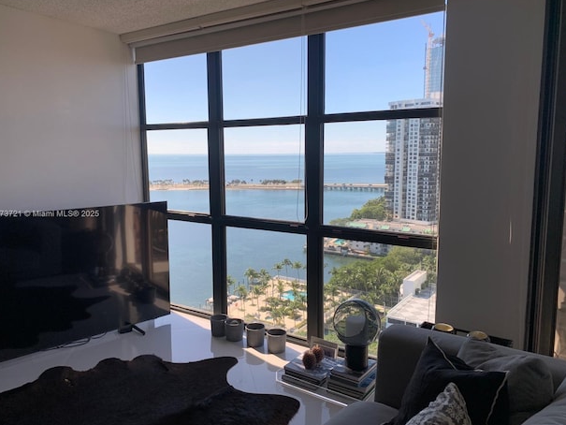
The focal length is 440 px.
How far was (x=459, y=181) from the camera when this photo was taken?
252 centimetres

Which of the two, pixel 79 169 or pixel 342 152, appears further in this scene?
pixel 79 169

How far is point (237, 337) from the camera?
3.41 meters

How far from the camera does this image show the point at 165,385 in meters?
2.75

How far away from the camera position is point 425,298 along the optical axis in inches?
112

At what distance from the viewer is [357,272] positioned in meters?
3.13

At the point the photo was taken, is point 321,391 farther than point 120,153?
No

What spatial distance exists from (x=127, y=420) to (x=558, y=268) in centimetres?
233

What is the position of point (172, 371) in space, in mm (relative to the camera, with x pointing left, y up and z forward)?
(748, -1074, 2933)

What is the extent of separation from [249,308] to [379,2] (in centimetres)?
252

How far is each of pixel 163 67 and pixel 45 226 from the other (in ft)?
6.04

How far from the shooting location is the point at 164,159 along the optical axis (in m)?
4.10

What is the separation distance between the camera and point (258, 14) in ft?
10.4

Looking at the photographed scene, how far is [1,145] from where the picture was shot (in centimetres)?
316

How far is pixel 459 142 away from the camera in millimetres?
2500

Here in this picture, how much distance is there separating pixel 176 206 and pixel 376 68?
2.20 m

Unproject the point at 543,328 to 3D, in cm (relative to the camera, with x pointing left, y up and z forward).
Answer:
(-131, -58, 220)

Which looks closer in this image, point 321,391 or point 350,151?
point 321,391

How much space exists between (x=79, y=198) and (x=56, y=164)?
34 centimetres

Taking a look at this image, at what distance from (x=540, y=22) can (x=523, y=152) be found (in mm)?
652

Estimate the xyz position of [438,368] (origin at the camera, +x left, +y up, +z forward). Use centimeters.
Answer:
(-56, -56, 157)

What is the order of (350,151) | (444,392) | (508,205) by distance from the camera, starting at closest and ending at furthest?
(444,392) → (508,205) → (350,151)

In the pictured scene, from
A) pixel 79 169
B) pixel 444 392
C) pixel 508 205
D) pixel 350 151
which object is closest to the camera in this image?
pixel 444 392
